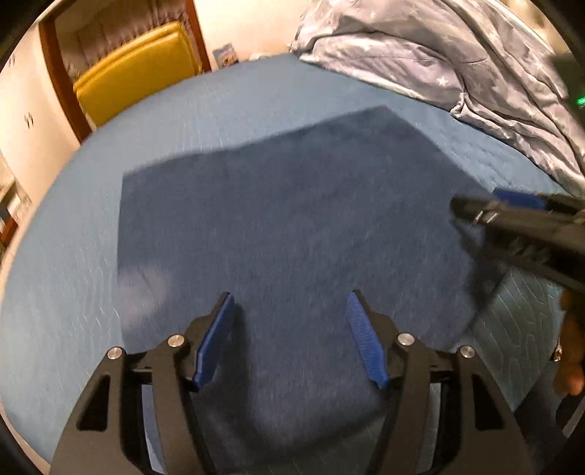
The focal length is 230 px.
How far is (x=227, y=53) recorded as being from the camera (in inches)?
53.86

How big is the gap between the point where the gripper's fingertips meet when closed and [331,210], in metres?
0.087

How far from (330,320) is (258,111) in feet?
1.378

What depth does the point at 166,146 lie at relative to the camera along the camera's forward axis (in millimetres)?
372

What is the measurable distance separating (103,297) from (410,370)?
0.268m

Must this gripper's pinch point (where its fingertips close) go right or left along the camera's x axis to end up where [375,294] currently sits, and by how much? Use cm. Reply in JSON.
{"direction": "right", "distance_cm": 5.6}

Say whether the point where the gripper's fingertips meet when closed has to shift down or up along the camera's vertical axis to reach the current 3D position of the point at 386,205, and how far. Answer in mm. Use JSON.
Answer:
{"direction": "up", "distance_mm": 65}

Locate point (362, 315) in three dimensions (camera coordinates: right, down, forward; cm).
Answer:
(3.3, 3.4, 9.7)

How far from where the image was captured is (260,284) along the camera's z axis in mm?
151

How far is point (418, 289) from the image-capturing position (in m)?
0.136

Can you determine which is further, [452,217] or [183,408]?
[452,217]

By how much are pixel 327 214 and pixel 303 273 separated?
0.181 ft

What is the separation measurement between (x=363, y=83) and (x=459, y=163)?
426mm

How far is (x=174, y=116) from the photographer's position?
50.5cm

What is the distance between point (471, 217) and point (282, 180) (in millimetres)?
164

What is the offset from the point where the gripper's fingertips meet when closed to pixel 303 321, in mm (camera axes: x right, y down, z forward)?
(7, 16, 5)

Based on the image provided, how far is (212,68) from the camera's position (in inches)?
60.71

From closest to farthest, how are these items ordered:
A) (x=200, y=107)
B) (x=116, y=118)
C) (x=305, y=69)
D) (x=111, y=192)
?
(x=111, y=192) < (x=200, y=107) < (x=305, y=69) < (x=116, y=118)

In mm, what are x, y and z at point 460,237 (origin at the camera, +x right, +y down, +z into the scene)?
(140, -3, 149)

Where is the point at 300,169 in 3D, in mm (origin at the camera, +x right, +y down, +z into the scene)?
(8, -69, 211)

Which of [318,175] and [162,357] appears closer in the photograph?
[162,357]

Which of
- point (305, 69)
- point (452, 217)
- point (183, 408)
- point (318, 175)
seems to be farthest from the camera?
point (305, 69)

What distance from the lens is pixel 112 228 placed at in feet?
0.795

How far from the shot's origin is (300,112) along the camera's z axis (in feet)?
1.226

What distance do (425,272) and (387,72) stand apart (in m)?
0.578

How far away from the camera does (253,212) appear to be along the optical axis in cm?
18.8

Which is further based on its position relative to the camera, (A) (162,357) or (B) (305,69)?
(B) (305,69)
